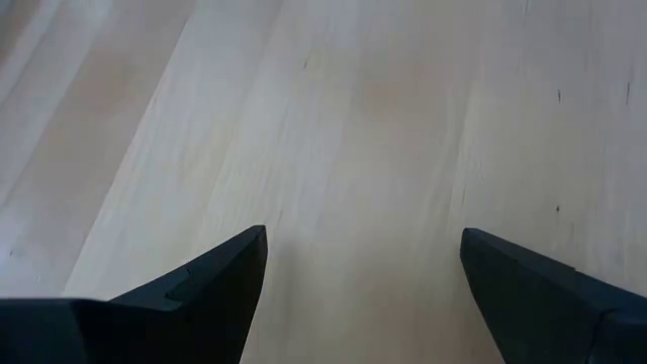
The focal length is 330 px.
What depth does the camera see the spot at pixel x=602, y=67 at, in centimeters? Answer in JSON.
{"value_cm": 12.9}
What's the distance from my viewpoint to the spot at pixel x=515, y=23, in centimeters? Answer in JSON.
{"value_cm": 14.0}
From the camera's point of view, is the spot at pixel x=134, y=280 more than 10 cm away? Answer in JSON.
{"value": true}
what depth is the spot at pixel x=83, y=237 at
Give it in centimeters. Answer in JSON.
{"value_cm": 13.7}
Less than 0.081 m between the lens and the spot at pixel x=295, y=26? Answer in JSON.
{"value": false}
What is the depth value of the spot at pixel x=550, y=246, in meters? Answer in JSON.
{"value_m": 0.113}
